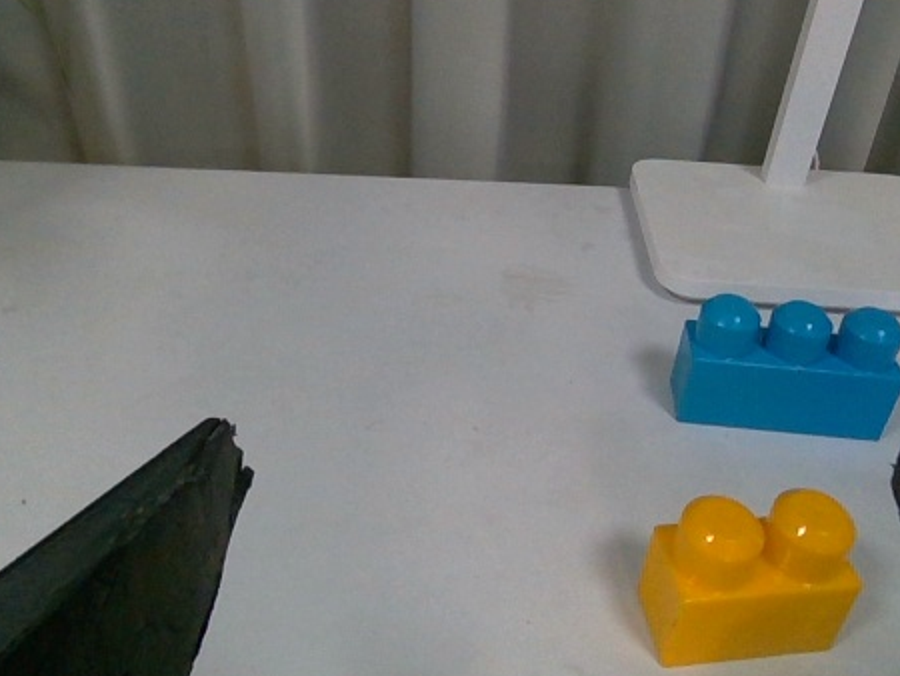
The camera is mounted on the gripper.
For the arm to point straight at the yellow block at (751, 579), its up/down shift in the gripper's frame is 137 millimeters down.
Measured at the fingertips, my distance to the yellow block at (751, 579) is 184 millimeters.
